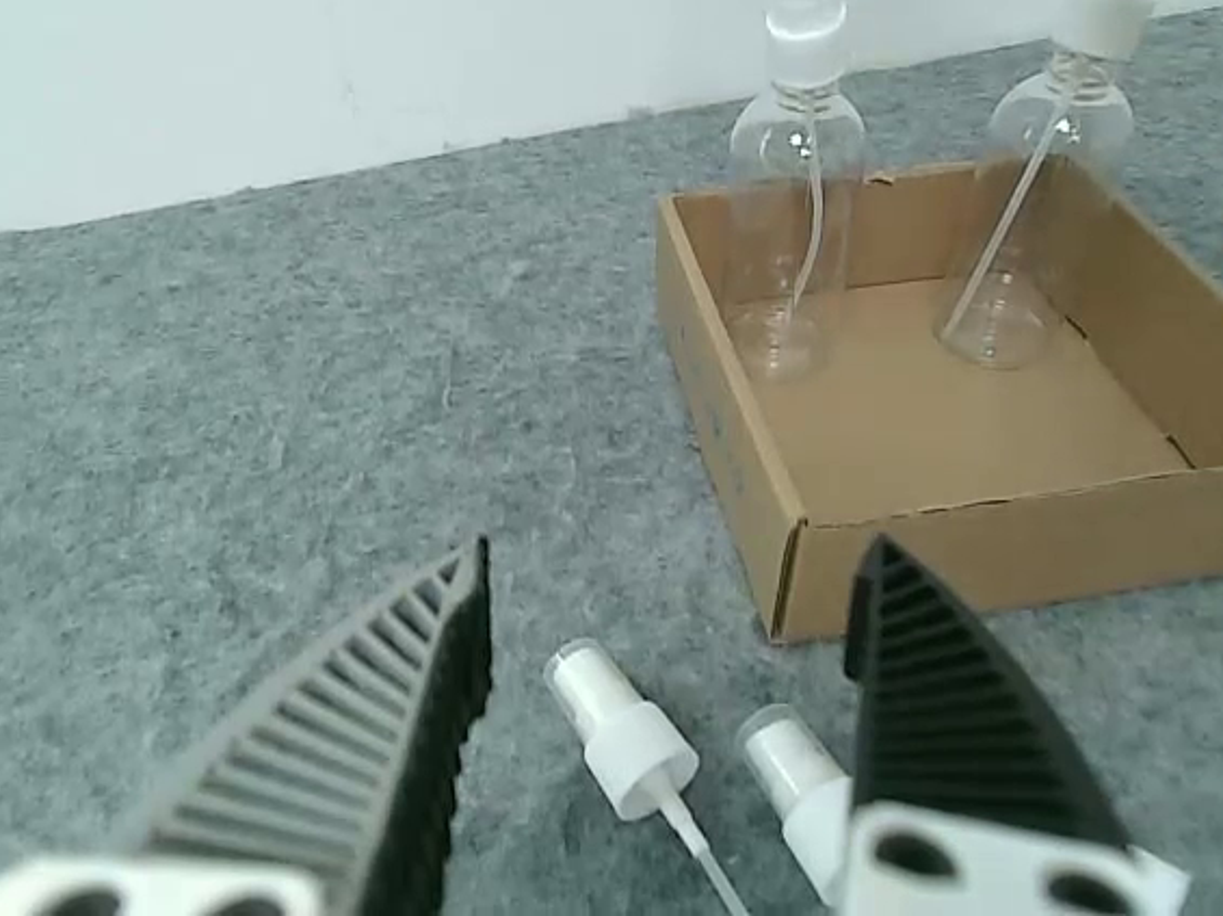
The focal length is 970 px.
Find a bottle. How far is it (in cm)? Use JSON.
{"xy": [797, 137], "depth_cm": 27.9}
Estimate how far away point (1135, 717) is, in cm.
23.4
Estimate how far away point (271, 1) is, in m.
0.400
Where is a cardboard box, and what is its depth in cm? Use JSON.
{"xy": [1003, 460], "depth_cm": 30.2}
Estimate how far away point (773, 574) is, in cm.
23.8
